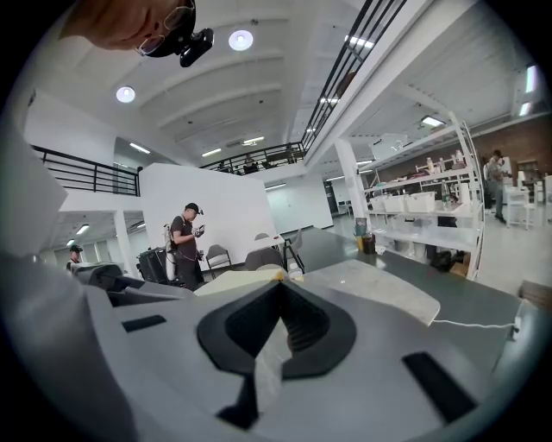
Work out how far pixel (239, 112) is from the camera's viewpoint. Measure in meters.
roughly 4.87 m
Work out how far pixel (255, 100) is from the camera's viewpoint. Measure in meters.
roughly 4.37 m
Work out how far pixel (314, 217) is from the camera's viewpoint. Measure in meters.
roughly 5.85 m
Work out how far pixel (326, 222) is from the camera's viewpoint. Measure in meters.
roughly 5.85 m
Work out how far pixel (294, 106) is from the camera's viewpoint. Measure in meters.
roughly 4.14 m
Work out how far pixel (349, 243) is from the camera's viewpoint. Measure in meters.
roughly 2.91 m
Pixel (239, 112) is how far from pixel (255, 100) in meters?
roughly 0.98 m
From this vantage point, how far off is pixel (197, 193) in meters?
roughly 3.09 m
